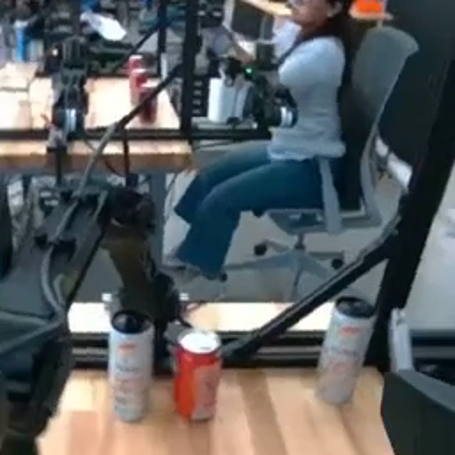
(1) How far is the pale can at 133,328 from me, looking through this camera? Use cm. Return JSON.
Solution: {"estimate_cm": 74}
(2) how wide is the pale can at 133,328, more than 10 cm? Return JSON.
Solution: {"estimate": false}
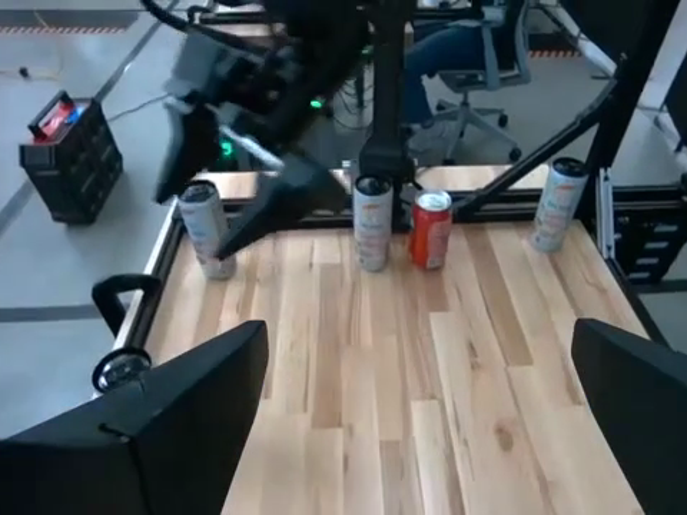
(3) How far is the pale can at 566,185 from me, looking through this camera? Use cm. Return JSON.
Solution: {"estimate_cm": 70}
